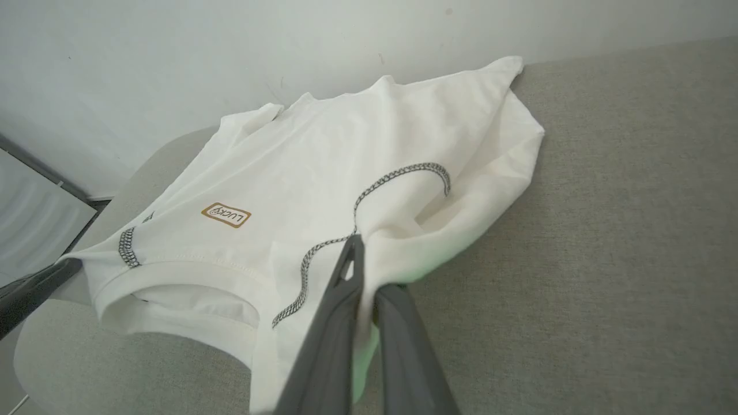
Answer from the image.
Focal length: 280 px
> Checking: how far is point column 333, row 15 from the garment seen at column 323, row 166?
32.5cm.
> Checking: how far is point column 655, row 32 from point column 75, row 150?
173.0cm.
> Checking: how far is point column 603, row 244 from point column 121, row 141?
129.2cm.
